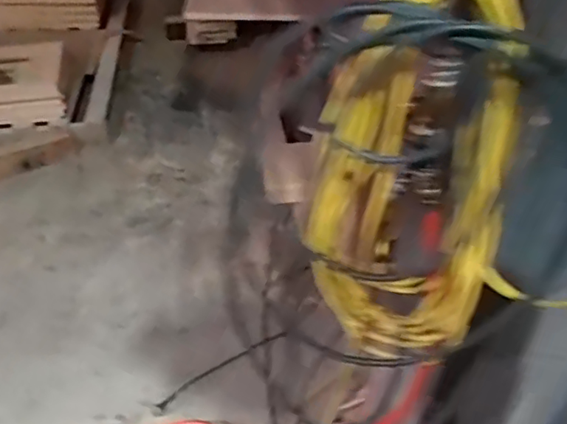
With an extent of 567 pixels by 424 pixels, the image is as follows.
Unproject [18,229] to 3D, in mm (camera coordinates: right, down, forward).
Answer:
(-890, 61, 1969)

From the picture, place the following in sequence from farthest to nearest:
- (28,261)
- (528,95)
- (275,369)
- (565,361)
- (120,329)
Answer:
1. (28,261)
2. (120,329)
3. (275,369)
4. (565,361)
5. (528,95)

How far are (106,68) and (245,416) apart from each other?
1640 mm

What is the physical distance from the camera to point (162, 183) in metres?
2.22

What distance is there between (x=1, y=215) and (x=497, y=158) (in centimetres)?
184.0

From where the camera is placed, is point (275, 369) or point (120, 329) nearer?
point (275, 369)

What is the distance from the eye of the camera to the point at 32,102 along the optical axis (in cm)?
219.6

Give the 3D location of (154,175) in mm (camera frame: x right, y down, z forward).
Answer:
(-489, -137, 2207)

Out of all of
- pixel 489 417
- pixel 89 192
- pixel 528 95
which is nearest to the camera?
pixel 528 95

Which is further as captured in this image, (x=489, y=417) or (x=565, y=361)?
(x=489, y=417)

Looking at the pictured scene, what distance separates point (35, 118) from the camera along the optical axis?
2211 mm

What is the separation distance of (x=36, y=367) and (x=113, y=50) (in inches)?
58.27

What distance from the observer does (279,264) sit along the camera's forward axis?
1842 millimetres

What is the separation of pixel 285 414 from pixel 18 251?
3.592ft

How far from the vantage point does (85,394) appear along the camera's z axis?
1553 mm

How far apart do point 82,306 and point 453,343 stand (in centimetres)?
145.0

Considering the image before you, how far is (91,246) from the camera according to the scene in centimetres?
199.9

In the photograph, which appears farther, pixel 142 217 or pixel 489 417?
pixel 142 217

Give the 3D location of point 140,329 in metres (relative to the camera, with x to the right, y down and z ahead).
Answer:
(-0.444, 0.369, 1.799)

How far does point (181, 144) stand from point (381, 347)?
161.2 centimetres

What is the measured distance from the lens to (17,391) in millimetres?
1555

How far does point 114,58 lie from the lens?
2.53 meters

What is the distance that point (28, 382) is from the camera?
5.150 ft
